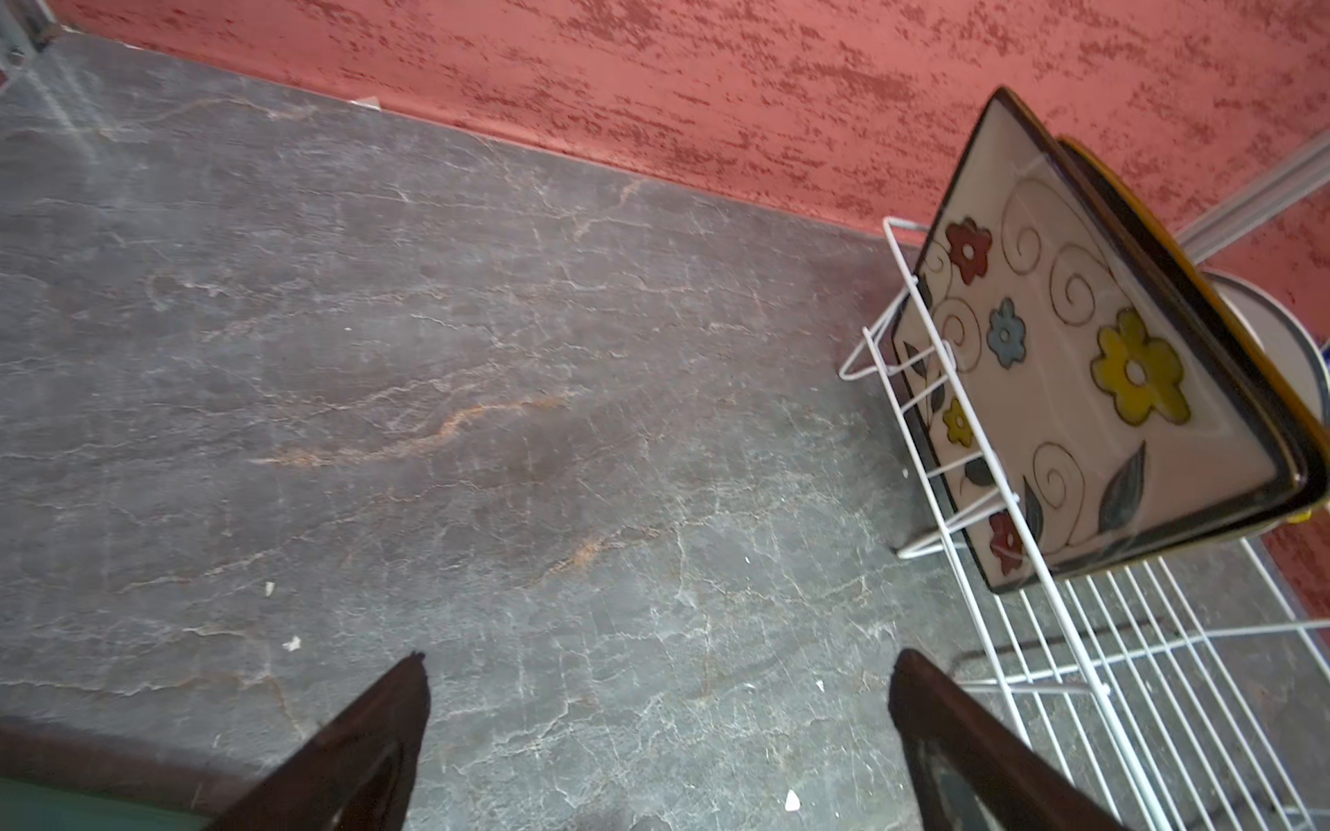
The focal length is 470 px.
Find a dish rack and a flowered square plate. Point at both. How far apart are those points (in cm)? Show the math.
Dish rack: at (1166, 742), depth ≈ 33.7 cm
Flowered square plate: at (1152, 445), depth ≈ 19.2 cm
Difference in the image plane ≈ 26.6 cm
Depth difference = 33.7 - 19.2 = 14.5 cm
Straight-line distance = sqrt(difference in the image plane^2 + depth difference^2) = sqrt(26.6^2 + 14.5^2) = 30.3 cm
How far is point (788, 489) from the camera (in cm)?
34.5
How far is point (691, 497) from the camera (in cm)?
31.9
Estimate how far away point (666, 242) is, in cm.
43.0
